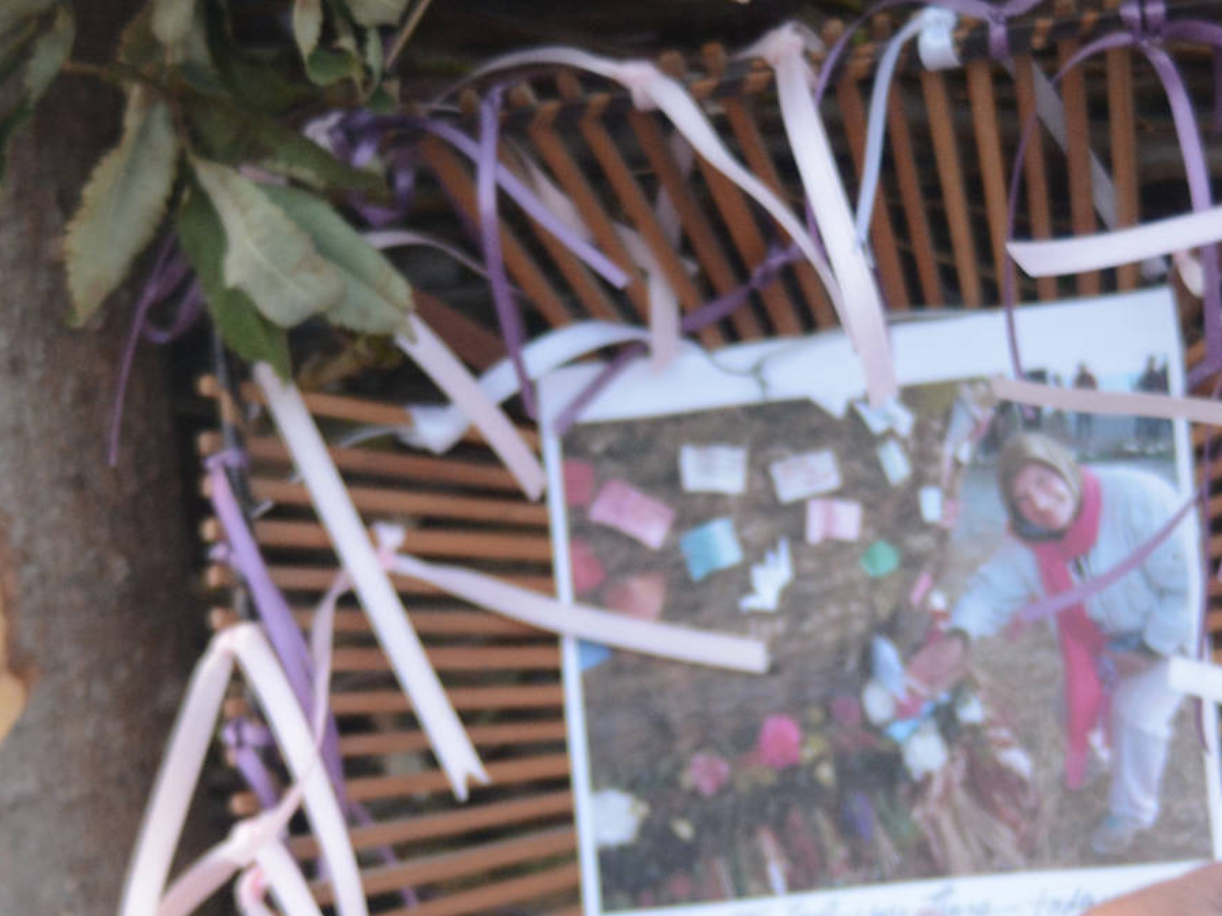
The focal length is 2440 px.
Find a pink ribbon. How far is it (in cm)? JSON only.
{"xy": [372, 584], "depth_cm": 57.8}
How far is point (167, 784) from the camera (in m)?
0.593
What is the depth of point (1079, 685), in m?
0.558
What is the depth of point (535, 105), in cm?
56.1
